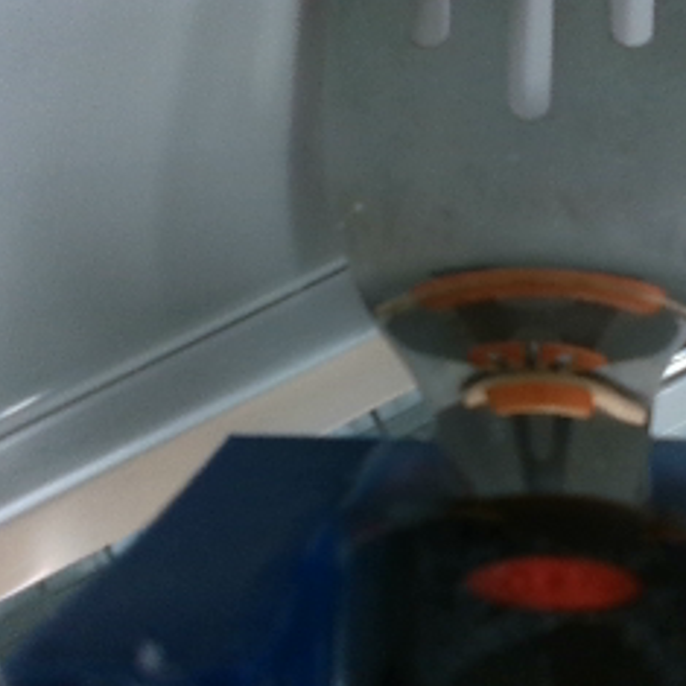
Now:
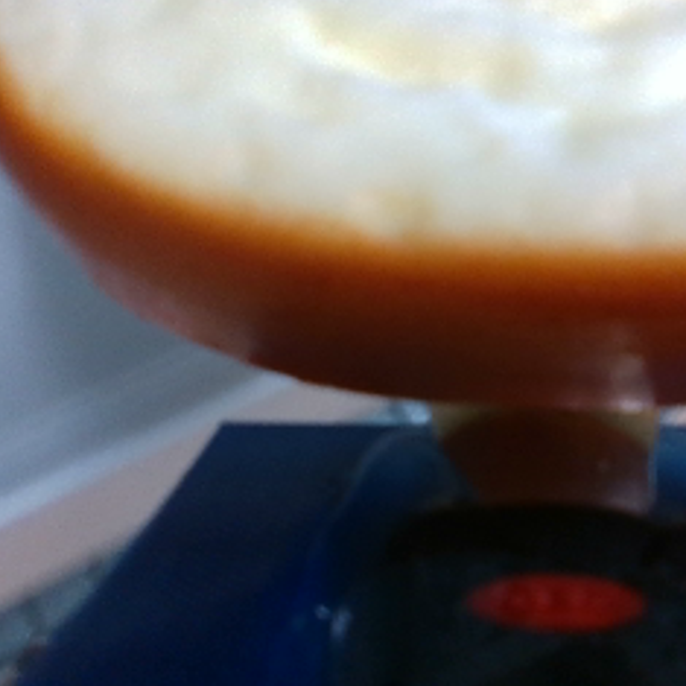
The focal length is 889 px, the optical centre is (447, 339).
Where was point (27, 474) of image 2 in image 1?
[296, 373]
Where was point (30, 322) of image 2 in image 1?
[293, 192]
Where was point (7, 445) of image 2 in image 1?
[274, 339]
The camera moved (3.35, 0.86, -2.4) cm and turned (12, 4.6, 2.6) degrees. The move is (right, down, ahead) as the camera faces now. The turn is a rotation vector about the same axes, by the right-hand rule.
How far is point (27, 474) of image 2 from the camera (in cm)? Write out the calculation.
In image 1: (296, 373)
Lens distortion: small
Without the rotation = (296, 373) rotated by (-12, -4.6, -2.6) degrees = (221, 575)
Disparity in x = 221 - 27 = 194 px
Pixels from centre = 221 - 447 = -226 px
Depth = (focal length * move right - pixels from centre * move ahead) / disparity = (889 * 3.35 - (-226) * (-2.4)) / 194 = (2978.15 - 542.4) / 194 = 2435.75 / 194 = 12.6 cm
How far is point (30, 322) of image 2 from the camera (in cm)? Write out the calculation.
In image 1: (293, 192)
Lens distortion: small
Without the rotation = (293, 192) rotated by (-12, -4.6, -2.6) degrees = (218, 387)
Disparity in x = 218 - 30 = 188 px
Pixels from centre = 218 - 447 = -229 px
Depth = (focal length * move right - pixels from centre * move ahead) / disparity = (889 * 3.35 - (-229) * (-2.4)) / 188 = (2978.15 - 549.6) / 188 = 2428.55 / 188 = 12.9 cm
